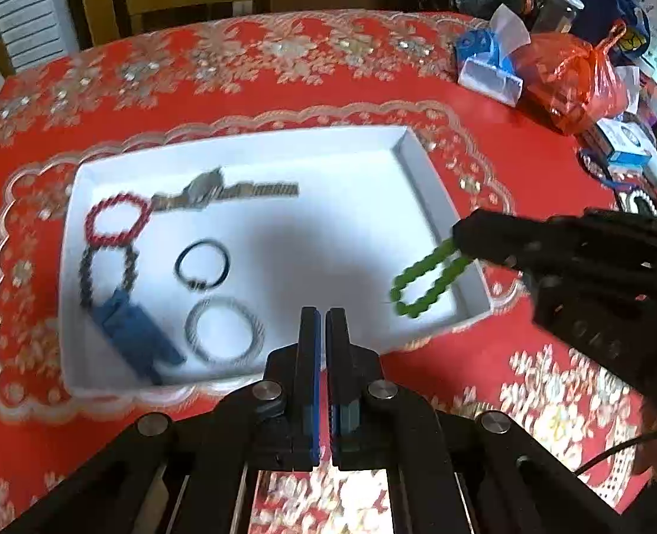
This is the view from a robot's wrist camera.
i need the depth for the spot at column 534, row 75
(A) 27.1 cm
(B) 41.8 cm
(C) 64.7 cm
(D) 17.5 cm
(B) 41.8 cm

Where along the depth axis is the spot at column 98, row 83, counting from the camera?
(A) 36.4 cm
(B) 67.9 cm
(A) 36.4 cm

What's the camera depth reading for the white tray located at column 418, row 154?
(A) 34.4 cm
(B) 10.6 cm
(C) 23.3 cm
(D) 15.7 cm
(A) 34.4 cm

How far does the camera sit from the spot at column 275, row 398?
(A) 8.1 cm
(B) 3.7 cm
(A) 8.1 cm

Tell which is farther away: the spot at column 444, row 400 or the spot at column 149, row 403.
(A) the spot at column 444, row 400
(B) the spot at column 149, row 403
(A) the spot at column 444, row 400

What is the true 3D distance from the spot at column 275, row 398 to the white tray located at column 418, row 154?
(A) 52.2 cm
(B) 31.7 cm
(B) 31.7 cm

